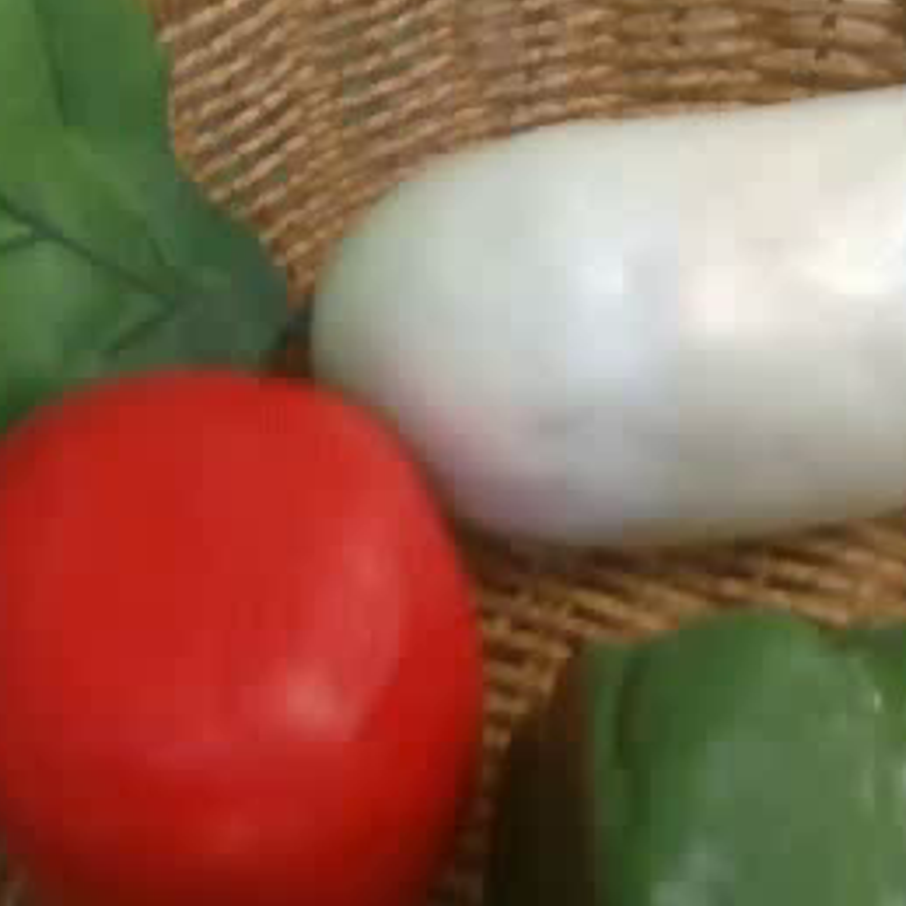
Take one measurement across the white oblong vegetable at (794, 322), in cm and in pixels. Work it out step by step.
True size ≈ 5.4 cm
Edge pixels: (769, 110), (818, 520)
Size in pixels = √((818 - 769)² + (520 - 110)²) = 413 px
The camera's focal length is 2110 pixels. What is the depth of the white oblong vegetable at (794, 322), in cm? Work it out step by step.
Depth = focal length × true size / size in pixels = 2110 × 5.4 / 413 = 27.6 cm
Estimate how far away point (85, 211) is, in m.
0.266
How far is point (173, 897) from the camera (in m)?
0.245
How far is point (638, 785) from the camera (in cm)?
22.4
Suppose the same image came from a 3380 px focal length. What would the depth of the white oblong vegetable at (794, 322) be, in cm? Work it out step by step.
Depth = focal length × true size / size in pixels = 3380 × 5.4 / 413 = 44.2 cm
